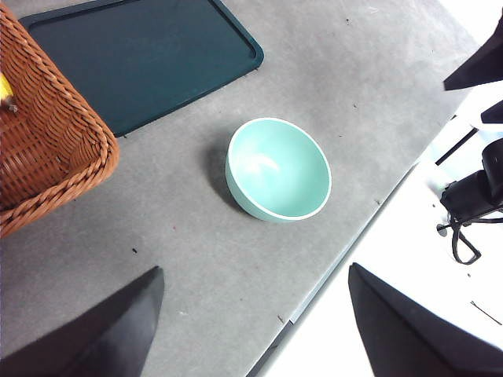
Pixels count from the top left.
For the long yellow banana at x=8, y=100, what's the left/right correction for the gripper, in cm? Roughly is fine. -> Left 21 centimetres
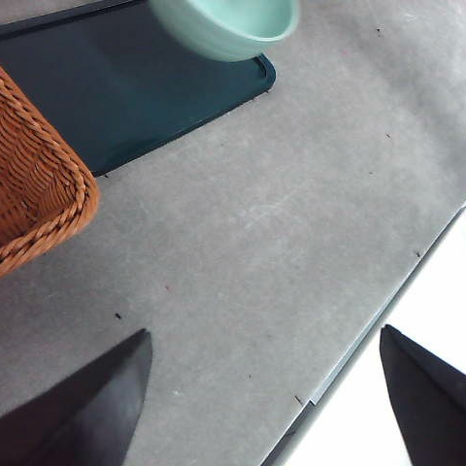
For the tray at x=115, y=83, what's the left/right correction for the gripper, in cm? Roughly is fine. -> Left 14 centimetres
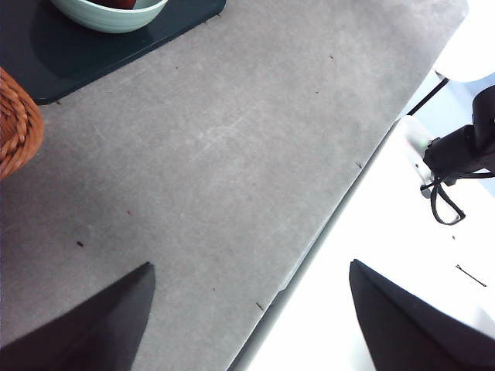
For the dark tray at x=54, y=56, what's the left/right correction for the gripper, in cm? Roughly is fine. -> Left 17 centimetres
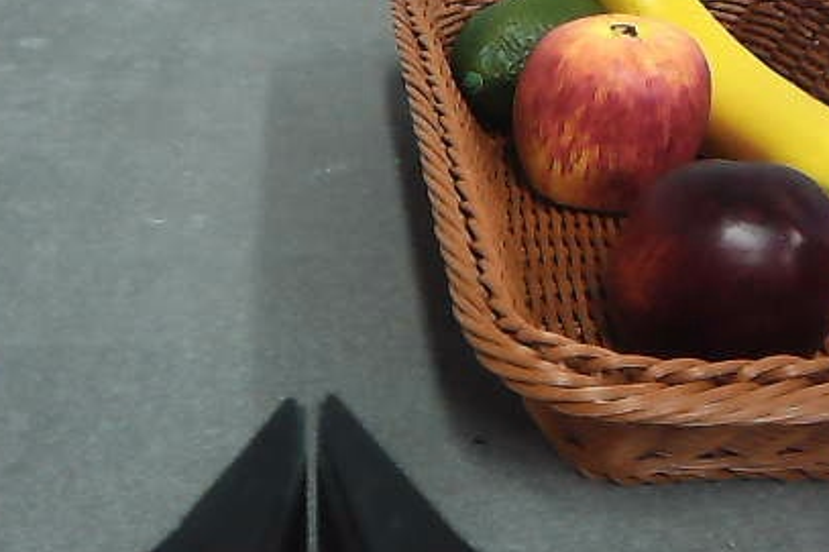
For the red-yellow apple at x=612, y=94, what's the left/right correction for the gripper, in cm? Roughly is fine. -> Right 10 centimetres
